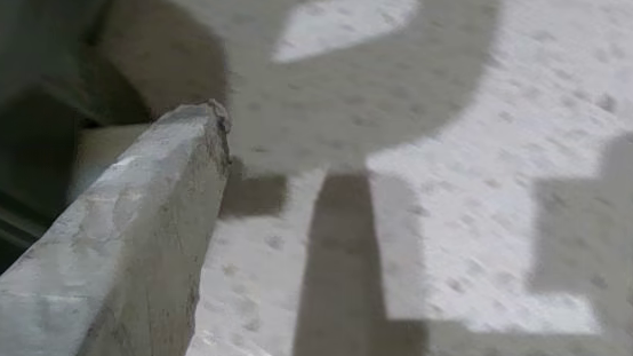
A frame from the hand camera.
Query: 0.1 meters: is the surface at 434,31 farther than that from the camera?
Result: yes
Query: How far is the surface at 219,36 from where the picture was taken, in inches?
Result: Roughly 8.4 inches from the viewpoint.
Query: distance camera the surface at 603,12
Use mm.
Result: 183 millimeters, roughly.
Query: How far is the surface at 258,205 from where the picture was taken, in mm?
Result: The surface at 258,205 sits about 191 millimeters away.
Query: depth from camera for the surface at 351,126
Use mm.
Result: It's 192 millimeters away.
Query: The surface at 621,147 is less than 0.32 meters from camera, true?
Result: yes
